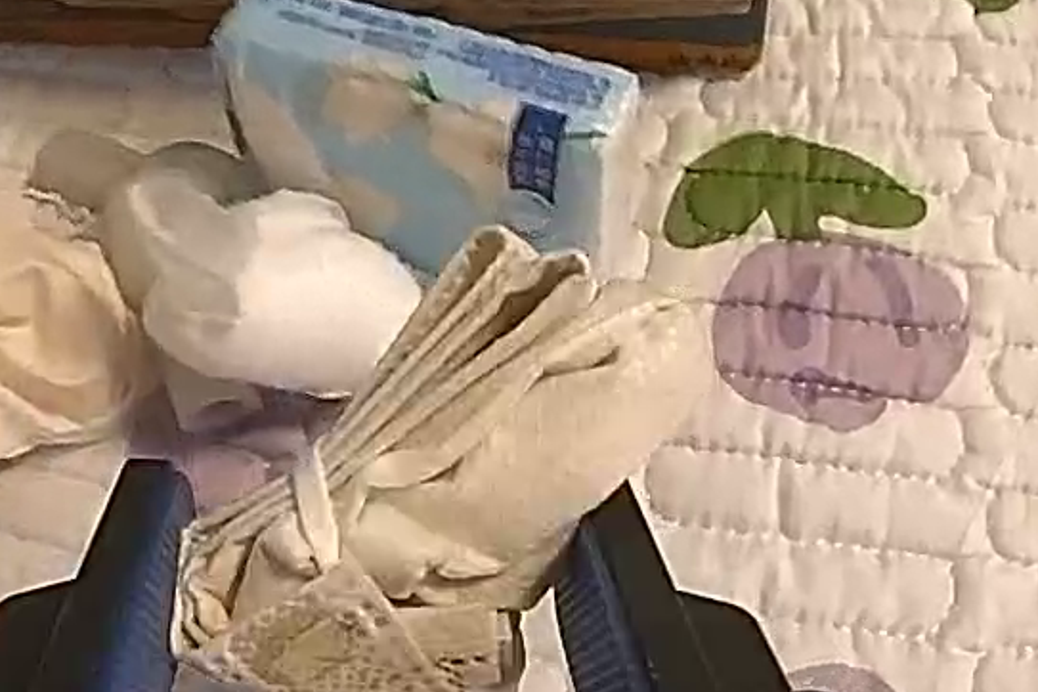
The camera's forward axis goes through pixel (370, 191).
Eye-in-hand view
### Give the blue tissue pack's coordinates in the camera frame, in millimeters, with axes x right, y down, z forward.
[10, -9, 191]

